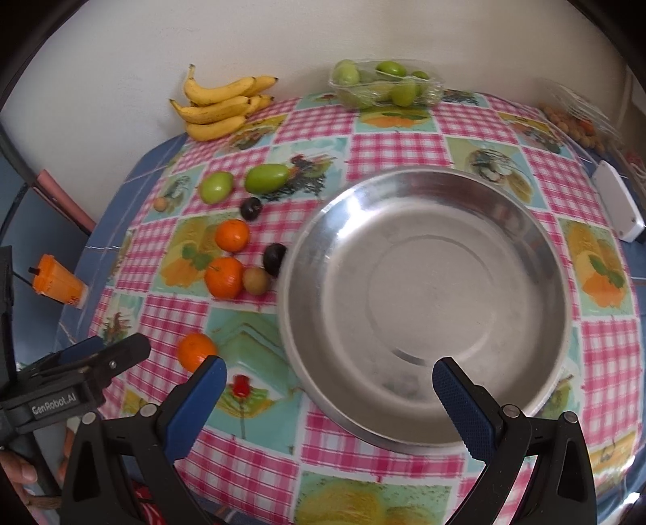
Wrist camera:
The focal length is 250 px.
> What's farther from the viewpoint: the spot at column 451, row 329 or the spot at column 243, row 195? Answer in JSON.
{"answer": "spot at column 243, row 195"}
> I'd like the distance from the camera to the spot at column 338, row 173. Answer in inches. Answer in JSON.
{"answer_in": 10.6}
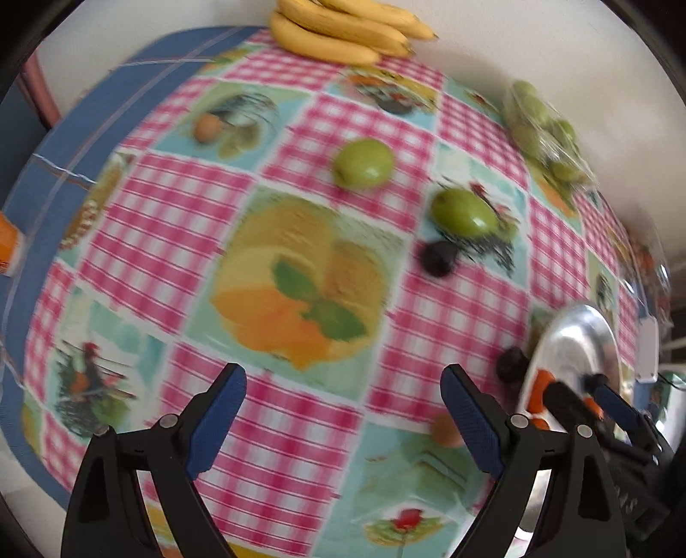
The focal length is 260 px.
> What's farther from the viewpoint: the spot at column 356, row 200 or the spot at column 461, row 383? Answer in JSON.
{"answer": "spot at column 356, row 200"}
> I'd like the distance from the camera to the spot at column 197, row 430. Answer in inches. Answer in JSON.
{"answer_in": 2.5}
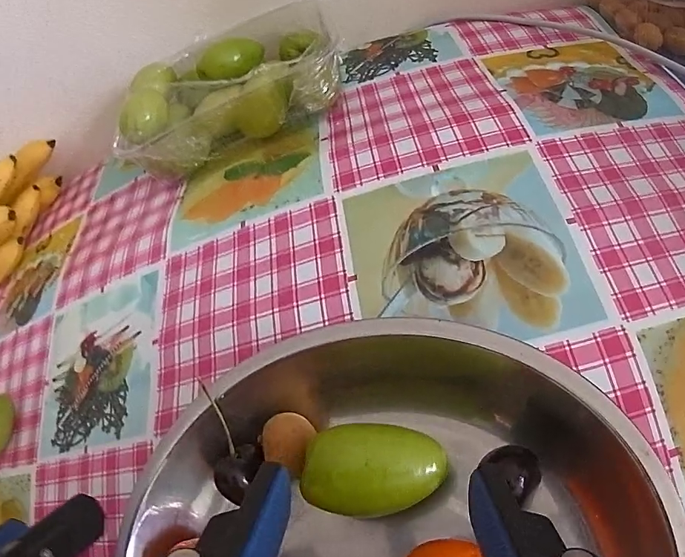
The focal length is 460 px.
> What's farther from the viewpoint: the spot at column 494, row 45 or the spot at column 110, row 95? Answer in JSON.
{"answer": "spot at column 110, row 95"}
> I'd like the distance from the camera to the spot at column 323, row 270. Answer in inches. Answer in JSON.
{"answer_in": 9.7}
